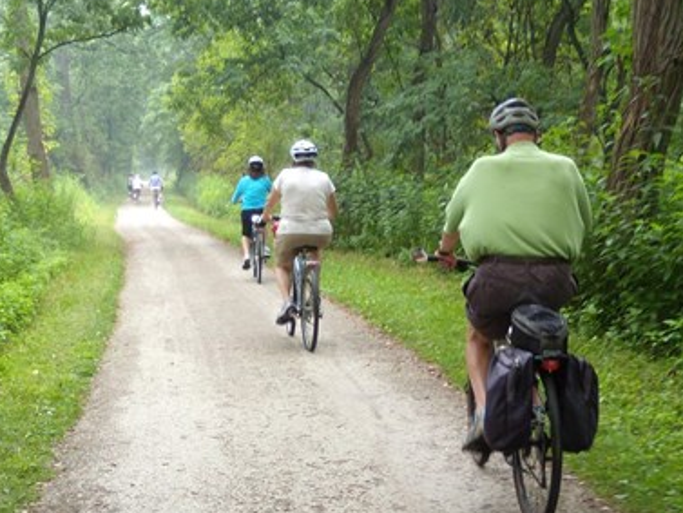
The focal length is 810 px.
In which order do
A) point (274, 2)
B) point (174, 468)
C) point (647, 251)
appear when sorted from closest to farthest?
1. point (174, 468)
2. point (647, 251)
3. point (274, 2)

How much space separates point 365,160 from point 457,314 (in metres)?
12.6

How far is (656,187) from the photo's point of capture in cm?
799

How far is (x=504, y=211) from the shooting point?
4.25m

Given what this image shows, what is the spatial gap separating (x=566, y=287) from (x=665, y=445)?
5.63ft

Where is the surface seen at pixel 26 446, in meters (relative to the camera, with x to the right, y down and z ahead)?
(-2.20, 1.33, 5.52)

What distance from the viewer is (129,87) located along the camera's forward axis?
189 ft

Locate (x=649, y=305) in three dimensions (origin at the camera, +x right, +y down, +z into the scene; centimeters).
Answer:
(284, 45, 774)

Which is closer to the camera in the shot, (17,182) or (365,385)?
(365,385)

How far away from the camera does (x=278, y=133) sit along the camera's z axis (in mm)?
30385

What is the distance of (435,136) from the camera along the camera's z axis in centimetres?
1977

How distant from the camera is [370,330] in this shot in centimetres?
963

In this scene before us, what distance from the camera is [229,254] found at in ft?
60.7

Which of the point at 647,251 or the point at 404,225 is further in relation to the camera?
the point at 404,225

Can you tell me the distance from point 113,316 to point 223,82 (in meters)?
11.4

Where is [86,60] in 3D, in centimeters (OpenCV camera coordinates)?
(-1714, -1313, 5381)

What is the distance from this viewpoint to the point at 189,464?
5.29 meters

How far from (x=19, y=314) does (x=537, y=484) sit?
7.12m

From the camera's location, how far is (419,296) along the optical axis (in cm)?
1134

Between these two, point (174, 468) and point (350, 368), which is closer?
point (174, 468)

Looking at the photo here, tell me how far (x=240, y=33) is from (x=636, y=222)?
15066mm

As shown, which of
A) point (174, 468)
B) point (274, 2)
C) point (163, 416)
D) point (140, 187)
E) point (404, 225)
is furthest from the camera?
point (140, 187)

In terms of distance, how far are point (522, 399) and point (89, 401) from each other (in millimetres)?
4136
